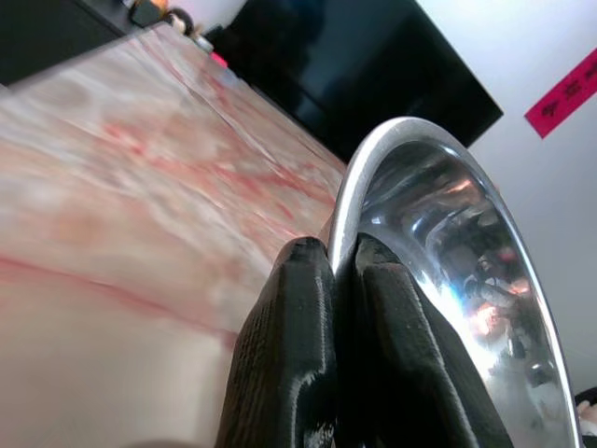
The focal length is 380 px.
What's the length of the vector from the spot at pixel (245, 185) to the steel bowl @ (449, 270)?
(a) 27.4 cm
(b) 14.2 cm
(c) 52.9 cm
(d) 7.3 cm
(a)

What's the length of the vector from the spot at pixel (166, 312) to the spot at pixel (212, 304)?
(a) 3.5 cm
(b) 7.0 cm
(a)

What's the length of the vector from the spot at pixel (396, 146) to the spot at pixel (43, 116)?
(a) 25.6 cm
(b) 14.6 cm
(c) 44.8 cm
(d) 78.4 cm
(a)

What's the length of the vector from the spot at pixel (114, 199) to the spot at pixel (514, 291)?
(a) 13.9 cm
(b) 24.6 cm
(b)

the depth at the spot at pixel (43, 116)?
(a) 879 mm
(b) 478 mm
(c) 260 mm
(c)

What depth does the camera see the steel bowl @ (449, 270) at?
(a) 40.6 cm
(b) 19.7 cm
(b)

